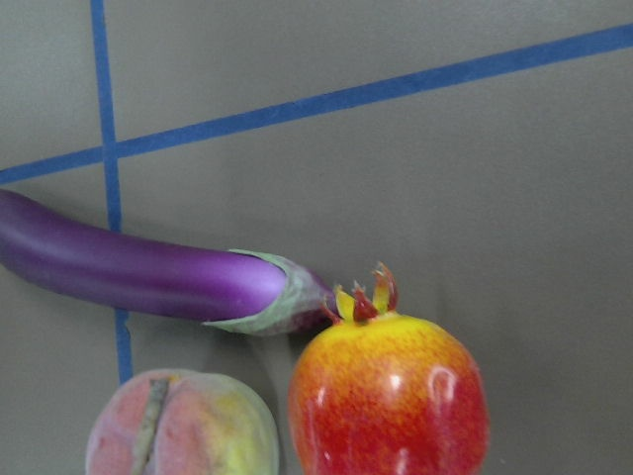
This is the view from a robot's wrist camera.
Distance of the surface at <118, 326> from the lens, in centimetres? Just the number.
=> 27.4
Distance of the surface at <56, 353> from the lens, in centimetres? Just the number.
=> 28.7
Distance of the surface at <239, 250> from the lens, in centimetres? Just the number.
=> 24.0
Distance of the surface at <566, 233> from the lens, in centimetres? Just the number.
=> 20.2
Distance of the surface at <457, 288> from the lens, in centimetres? Just the number.
=> 21.5
Distance of the surface at <615, 107> from the lens, in centimetres? Just the number.
=> 19.8
Find the distance between the surface at <440, 262> and the camera. Report lengths in centimetres. Just the number.
=> 21.8
How far is the surface at <118, 326> located from the surface at <440, 262>, in centimetres? Just the number.
=> 19.1
